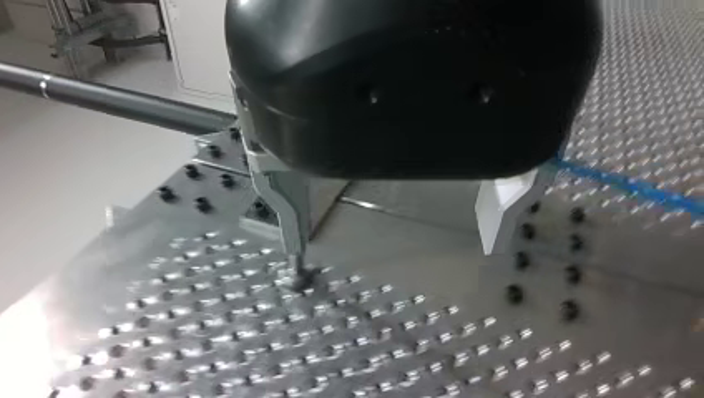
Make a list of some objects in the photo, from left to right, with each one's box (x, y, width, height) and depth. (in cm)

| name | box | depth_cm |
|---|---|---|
| black metal pole | [0, 63, 237, 73] | 53.1 |
| black bolt | [158, 186, 18, 16] | 35.1 |
| white cabinet | [161, 0, 71, 100] | 176.3 |
| black bolt | [184, 164, 17, 15] | 37.4 |
| black bolt | [194, 197, 19, 17] | 34.3 |
| black bolt | [221, 174, 15, 15] | 36.5 |
| black bolt | [254, 201, 17, 18] | 33.2 |
| black bolt | [506, 285, 19, 20] | 28.9 |
| black bolt | [515, 252, 16, 18] | 31.1 |
| black bolt | [521, 222, 15, 18] | 33.3 |
| black bolt | [560, 300, 21, 22] | 28.3 |
| black bolt | [565, 265, 18, 20] | 30.4 |
| black bolt | [570, 207, 16, 17] | 34.8 |
| black bolt | [570, 234, 14, 18] | 32.7 |

